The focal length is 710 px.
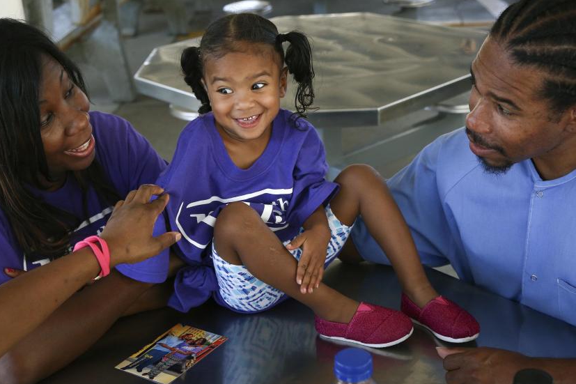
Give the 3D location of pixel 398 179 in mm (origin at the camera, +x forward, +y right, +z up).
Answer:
(1947, 302, 34)

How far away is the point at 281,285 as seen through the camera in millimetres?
1624

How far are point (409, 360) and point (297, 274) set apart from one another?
31 cm

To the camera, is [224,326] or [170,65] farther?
[170,65]

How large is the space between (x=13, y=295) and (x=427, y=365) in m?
0.85

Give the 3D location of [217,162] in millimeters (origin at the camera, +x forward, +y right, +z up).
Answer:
(1798, -178, 74)

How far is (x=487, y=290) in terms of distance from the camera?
5.93 feet

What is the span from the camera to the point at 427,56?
10.6ft

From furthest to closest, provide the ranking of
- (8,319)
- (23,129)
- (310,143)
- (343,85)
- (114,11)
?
(114,11) > (343,85) > (310,143) > (23,129) > (8,319)

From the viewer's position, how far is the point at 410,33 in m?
3.64

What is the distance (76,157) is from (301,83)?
2.30ft

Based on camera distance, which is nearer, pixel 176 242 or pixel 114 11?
pixel 176 242

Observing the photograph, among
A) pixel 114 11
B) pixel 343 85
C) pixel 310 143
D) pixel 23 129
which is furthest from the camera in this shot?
pixel 114 11

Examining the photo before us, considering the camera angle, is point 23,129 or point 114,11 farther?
point 114,11

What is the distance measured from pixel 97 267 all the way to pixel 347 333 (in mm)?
577

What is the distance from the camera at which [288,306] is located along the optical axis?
178cm

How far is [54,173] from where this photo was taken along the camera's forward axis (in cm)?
175

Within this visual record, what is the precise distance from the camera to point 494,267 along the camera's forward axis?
1.75 meters

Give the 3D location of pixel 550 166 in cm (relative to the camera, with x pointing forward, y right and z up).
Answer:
(160, 59, 6)

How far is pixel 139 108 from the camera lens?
5723 millimetres

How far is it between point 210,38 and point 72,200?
56 cm

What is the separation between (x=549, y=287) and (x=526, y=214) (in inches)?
6.9

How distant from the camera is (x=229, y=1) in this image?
9.02 m
